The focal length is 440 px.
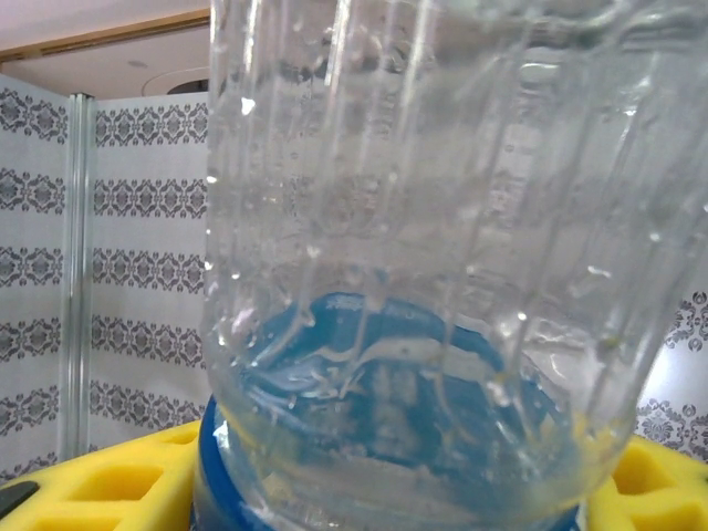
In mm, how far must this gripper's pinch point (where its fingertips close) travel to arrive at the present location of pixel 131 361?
874

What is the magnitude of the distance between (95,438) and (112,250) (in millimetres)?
388

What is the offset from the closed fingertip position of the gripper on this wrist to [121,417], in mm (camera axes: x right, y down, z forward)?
(-462, 257, 761)

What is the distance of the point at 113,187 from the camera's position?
0.842 meters

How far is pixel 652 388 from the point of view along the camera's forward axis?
20.69 inches

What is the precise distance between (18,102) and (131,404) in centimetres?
58.4

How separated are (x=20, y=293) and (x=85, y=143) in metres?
0.308

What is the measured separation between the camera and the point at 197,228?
0.775 m

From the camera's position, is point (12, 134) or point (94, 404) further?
point (94, 404)

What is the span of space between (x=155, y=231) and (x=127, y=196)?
0.096m

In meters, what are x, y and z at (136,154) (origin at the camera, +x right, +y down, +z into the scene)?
(-0.412, -0.219, 0.818)

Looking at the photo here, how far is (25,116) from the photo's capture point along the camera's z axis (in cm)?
76.8

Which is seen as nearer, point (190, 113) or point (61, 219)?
point (190, 113)

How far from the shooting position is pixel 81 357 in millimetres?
872

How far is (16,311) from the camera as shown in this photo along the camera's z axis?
2.537 ft

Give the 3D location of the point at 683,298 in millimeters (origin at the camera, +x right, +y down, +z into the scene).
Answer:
(391, 33, 511)

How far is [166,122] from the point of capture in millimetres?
792

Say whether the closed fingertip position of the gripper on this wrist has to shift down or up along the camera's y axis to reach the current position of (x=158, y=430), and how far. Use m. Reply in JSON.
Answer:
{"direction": "down", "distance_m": 0.270}

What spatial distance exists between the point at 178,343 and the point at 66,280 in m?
0.273

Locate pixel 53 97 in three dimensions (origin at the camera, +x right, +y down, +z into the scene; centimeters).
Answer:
(-56.5, -32.4, 80.8)

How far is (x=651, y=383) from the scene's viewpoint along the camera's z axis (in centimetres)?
52.6

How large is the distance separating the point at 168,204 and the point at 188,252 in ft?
0.329

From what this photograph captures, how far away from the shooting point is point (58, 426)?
860mm

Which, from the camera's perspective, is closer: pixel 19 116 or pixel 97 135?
pixel 19 116
